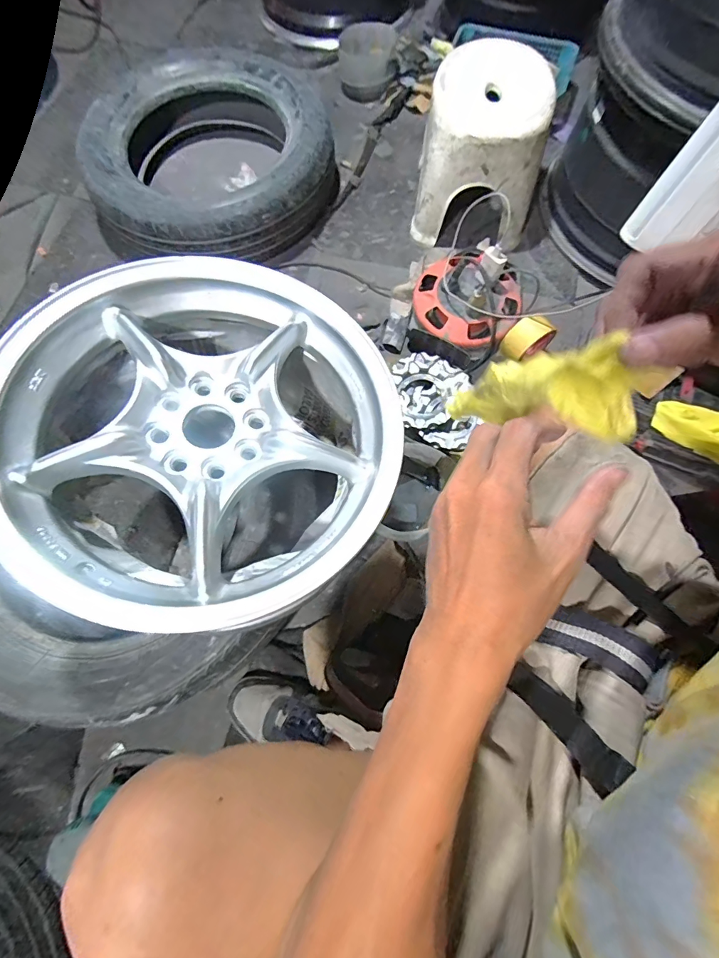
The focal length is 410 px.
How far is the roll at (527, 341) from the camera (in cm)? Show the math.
Edges: (504, 359), (545, 318)
True span ≈ 11.0 cm
Span in the image = √((545 - 504)² + (359 - 318)²) = 58 px
Distance from the camera = focal length × true span / span in the image = 410 × 11.0 / 58 = 77.8 cm
